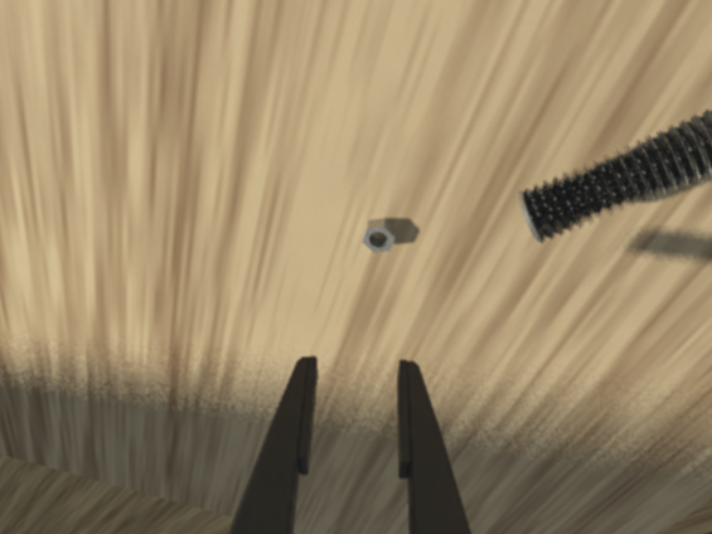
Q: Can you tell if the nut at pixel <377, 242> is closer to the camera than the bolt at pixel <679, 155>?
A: no
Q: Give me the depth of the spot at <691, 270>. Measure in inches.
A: 6.9
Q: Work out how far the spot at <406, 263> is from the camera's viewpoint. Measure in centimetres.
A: 18.9
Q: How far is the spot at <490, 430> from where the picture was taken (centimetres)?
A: 23.8
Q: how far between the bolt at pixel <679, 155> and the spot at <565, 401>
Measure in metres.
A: 0.122
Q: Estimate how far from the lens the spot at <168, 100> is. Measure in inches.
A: 6.5
